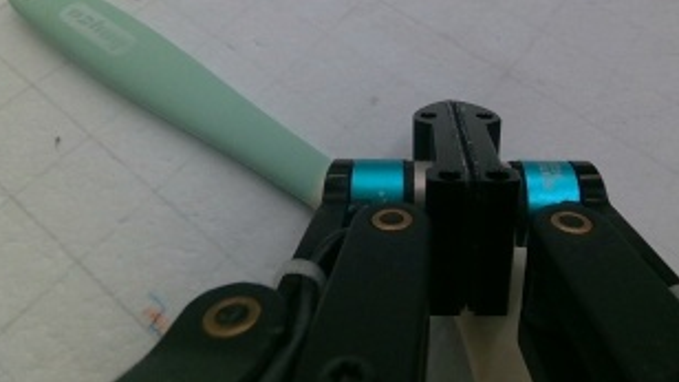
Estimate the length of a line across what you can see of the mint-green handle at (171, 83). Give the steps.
Actual span ≈ 1.7 cm
Opposite edges: (153, 112), (189, 57)
Span in pixels = √((189 − 153)² + (112 − 57)²) = 66 px
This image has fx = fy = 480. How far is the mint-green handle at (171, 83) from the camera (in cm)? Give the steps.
Depth = focal length × actual span ÷ span in pixels = 480 × 1.7 ÷ 66 = 12.4 cm
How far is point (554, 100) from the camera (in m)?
0.128
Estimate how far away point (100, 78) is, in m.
0.122
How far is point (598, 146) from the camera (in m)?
0.121
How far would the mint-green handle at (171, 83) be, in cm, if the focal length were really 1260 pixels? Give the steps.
Depth = focal length × actual span ÷ span in pixels = 1260 × 1.7 ÷ 66 = 32.5 cm
